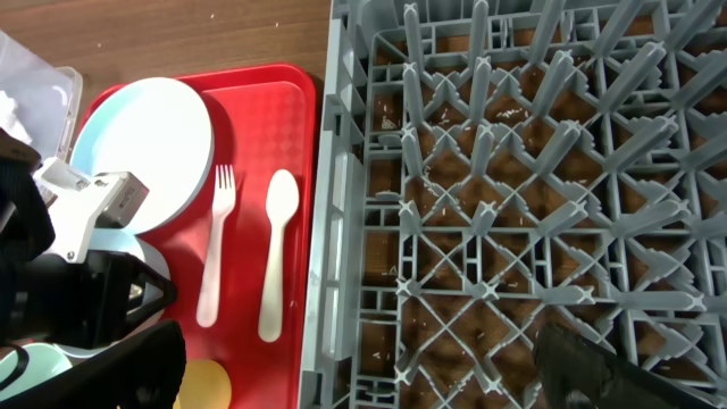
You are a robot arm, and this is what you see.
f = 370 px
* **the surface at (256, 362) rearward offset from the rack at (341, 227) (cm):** 6
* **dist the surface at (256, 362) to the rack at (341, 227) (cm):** 16
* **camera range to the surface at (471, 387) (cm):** 28
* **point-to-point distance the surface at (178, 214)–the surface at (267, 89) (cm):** 16
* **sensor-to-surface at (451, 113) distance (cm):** 34
